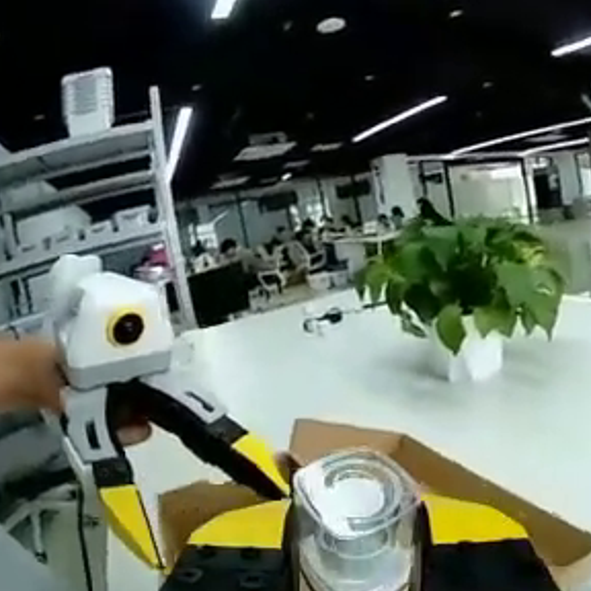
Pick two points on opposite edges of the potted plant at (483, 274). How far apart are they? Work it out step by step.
True size ≈ 27.2 cm
Edge pixels: (421, 338), (531, 227)
Size in pixels = √((531 - 421)² + (338 - 227)²) = 156 px
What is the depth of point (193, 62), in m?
3.017
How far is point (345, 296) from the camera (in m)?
1.828
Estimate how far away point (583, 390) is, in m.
0.618
